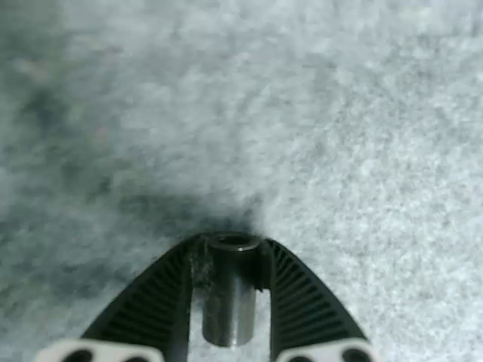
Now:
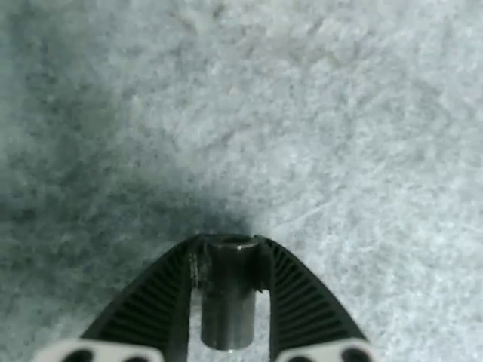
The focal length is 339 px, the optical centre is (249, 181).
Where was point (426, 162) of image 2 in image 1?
[334, 150]
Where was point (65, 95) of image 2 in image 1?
out of view
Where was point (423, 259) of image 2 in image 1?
[350, 250]
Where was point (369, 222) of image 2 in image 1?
[286, 225]
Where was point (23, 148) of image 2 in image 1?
out of view
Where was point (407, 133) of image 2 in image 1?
[307, 123]
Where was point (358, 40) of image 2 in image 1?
[232, 31]
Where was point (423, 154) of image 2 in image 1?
[328, 143]
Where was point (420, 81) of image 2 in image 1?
[312, 60]
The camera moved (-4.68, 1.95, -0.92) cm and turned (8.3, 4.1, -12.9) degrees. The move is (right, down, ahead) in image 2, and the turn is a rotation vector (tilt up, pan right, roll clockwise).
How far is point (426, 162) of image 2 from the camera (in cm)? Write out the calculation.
Same point in image 1: (334, 150)
Lens distortion: small
With the camera's turn undone = (334, 150) rotated by (-8.3, -4.1, 12.9) degrees = (308, 216)
Disparity in x = 308 - 426 = -118 px
Pixels from centre = 308 - 249 = 59 px
Depth = (focal length * move right - pixels from centre * move ahead) / disparity = (339 * (-4.68) - 59 * (-0.92)) / (-118) = (-1586.52 - (-54.28)) / (-118) = -1532.24 / (-118) = 13.0 cm
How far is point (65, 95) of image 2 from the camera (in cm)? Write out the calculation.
Same point in image 1: out of view, so can't triangulate
Estimated depth ≈ 12.0 cm
